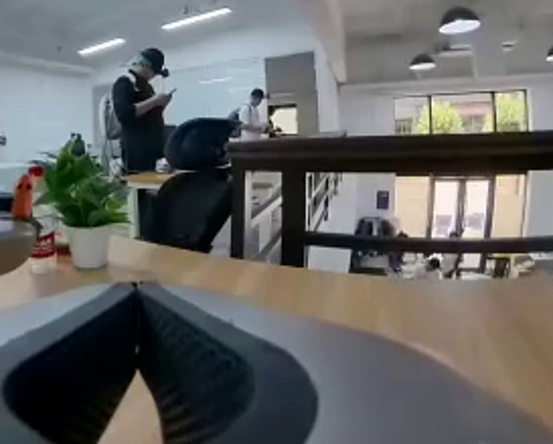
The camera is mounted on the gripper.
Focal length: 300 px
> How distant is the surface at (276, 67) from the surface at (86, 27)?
4.26 m.
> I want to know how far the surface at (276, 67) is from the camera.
5.18 m.
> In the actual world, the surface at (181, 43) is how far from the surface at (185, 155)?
5.67 m.
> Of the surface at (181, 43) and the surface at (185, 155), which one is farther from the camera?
The surface at (181, 43).
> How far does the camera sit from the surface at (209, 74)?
5.34 m.
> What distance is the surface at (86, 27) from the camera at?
4.78 m.
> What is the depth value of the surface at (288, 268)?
0.72 m.
